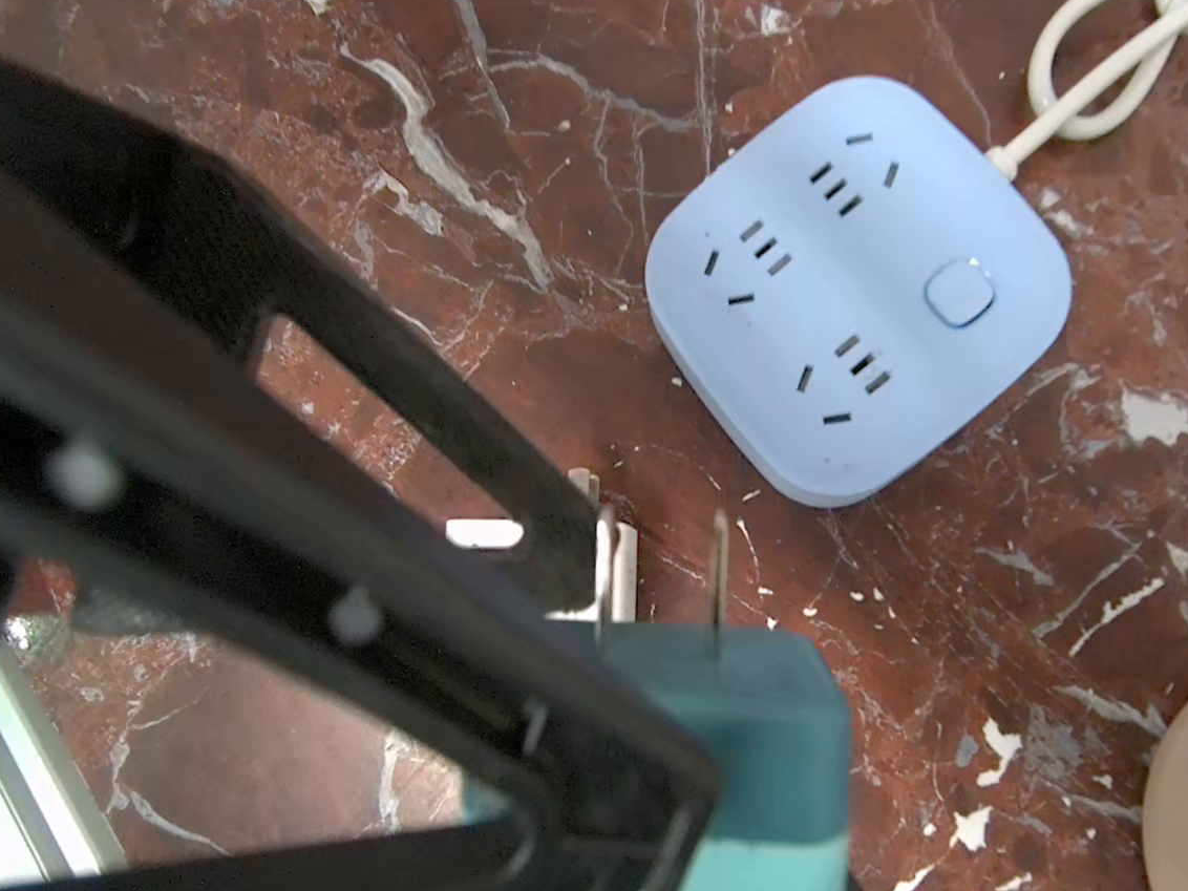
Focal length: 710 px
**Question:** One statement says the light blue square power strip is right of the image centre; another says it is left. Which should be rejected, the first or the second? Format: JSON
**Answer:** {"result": "the second"}

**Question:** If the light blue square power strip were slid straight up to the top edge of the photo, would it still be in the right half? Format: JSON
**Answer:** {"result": "yes"}

